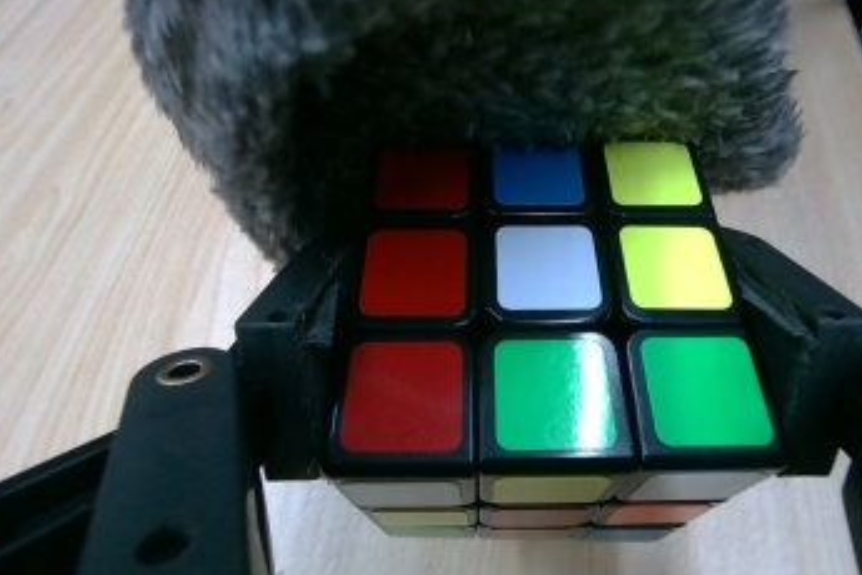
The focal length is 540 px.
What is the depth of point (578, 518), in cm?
9.3
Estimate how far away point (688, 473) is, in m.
0.07
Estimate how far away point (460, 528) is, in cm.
10.1
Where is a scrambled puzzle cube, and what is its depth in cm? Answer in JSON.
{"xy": [545, 308], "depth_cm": 8.2}
